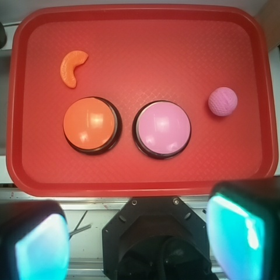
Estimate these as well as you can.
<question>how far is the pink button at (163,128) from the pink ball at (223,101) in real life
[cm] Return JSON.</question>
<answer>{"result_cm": 9.1}</answer>
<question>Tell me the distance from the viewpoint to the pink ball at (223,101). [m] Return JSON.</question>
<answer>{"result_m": 0.263}</answer>
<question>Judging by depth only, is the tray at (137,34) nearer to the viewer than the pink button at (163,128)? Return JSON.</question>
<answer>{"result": false}</answer>
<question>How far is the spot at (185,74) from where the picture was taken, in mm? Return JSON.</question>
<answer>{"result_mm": 307}</answer>
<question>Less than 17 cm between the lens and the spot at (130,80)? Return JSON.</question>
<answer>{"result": false}</answer>
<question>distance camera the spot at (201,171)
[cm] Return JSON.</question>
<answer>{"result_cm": 29.3}</answer>
